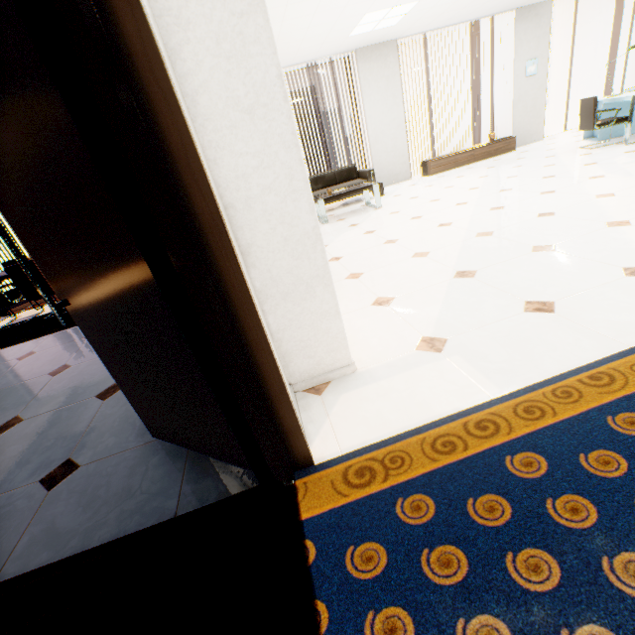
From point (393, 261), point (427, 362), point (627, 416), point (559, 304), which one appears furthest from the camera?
point (393, 261)

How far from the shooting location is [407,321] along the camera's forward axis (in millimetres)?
2254

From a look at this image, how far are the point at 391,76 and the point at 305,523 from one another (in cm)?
916

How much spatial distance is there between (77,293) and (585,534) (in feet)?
6.50

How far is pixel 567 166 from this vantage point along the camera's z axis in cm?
531

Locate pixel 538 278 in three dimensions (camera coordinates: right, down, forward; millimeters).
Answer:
(1626, -289, 2338)

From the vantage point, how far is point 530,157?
273 inches

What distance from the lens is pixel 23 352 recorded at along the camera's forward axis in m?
3.76

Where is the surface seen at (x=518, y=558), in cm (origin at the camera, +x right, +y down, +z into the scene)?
(59, 71, 94)

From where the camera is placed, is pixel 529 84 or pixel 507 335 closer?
pixel 507 335

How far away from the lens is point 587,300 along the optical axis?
196 cm

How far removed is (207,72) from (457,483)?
1800 millimetres

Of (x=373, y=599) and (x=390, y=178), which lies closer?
(x=373, y=599)

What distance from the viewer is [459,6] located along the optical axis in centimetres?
620

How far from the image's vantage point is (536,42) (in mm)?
7832

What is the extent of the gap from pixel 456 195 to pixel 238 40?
16.7 ft

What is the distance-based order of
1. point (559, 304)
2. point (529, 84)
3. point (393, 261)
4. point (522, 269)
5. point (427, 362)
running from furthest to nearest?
point (529, 84), point (393, 261), point (522, 269), point (559, 304), point (427, 362)

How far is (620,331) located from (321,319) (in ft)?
5.11

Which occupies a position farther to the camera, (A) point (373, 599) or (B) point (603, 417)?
(B) point (603, 417)

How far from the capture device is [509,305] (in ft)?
6.97

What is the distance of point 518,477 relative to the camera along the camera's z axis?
113 centimetres

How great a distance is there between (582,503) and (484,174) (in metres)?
7.04

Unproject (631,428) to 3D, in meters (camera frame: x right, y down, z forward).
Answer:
(1.18, 0.41, 1.19)
